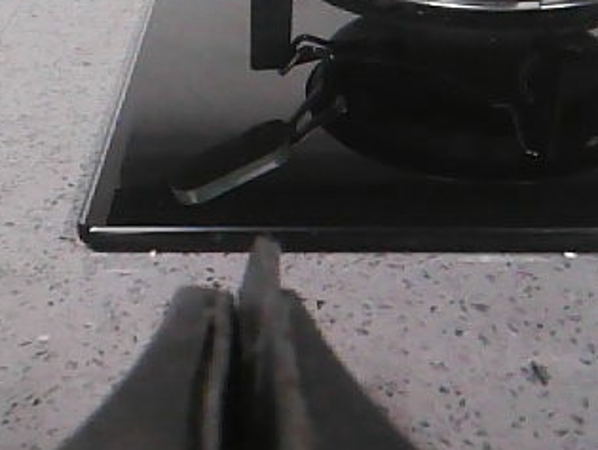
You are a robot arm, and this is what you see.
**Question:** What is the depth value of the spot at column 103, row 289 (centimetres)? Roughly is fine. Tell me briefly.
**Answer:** The camera is 23 centimetres from the spot at column 103, row 289.

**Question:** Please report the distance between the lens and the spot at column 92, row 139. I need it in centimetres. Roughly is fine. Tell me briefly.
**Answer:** Roughly 29 centimetres from the viewpoint.

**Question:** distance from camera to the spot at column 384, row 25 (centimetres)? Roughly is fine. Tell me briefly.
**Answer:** Approximately 36 centimetres.

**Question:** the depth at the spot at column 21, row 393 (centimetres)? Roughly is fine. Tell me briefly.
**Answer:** Around 20 centimetres.

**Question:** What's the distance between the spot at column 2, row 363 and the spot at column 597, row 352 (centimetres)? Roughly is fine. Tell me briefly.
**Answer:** Straight line: 13 centimetres.

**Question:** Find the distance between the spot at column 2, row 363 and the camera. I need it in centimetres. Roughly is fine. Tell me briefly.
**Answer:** About 21 centimetres from the camera.

